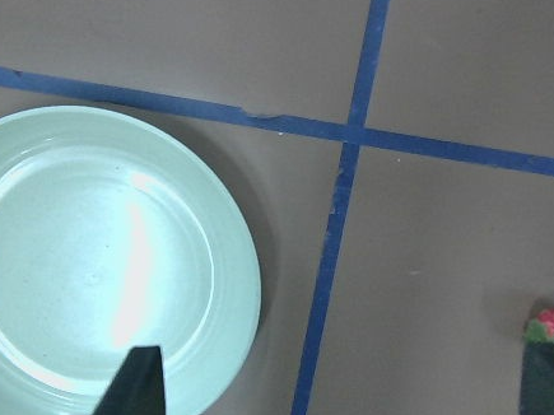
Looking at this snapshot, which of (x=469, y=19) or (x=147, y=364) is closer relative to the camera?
(x=147, y=364)

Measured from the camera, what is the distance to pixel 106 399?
11.8 centimetres

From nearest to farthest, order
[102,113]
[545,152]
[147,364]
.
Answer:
[147,364] → [102,113] → [545,152]

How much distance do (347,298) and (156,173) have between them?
0.409ft

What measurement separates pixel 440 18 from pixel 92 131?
18.6cm

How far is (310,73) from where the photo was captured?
304 mm

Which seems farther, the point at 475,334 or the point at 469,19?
the point at 475,334

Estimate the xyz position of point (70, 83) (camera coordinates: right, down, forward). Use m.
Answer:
(-0.102, -0.062, 0.300)

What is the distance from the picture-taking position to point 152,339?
13.04 inches

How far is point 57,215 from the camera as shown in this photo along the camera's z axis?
310 mm

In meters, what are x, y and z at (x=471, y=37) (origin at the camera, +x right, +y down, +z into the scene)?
(0.101, -0.088, 0.306)

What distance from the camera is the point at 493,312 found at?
33.9 centimetres

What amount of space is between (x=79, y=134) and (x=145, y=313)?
102 millimetres

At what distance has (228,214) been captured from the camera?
316 millimetres

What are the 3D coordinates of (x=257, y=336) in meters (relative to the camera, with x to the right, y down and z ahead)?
(-0.011, 0.073, 0.334)

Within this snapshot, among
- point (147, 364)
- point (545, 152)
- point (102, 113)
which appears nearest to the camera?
point (147, 364)

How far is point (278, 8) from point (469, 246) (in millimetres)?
165

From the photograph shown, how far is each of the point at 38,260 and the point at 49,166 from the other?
1.94 inches

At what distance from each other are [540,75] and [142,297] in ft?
0.80

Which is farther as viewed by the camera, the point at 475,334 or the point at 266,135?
the point at 475,334

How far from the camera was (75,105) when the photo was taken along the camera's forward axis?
0.997ft

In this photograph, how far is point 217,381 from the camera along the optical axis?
338 mm

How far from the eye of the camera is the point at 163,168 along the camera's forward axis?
312mm
